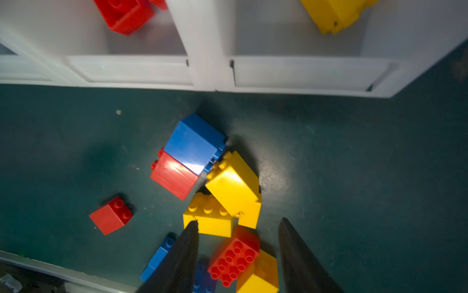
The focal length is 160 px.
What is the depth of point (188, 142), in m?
0.140
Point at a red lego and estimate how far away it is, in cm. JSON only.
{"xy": [114, 215], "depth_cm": 19.7}
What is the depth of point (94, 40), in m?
0.136
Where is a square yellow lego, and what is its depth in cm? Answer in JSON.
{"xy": [233, 180], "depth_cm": 14.5}
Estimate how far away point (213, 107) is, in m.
0.161
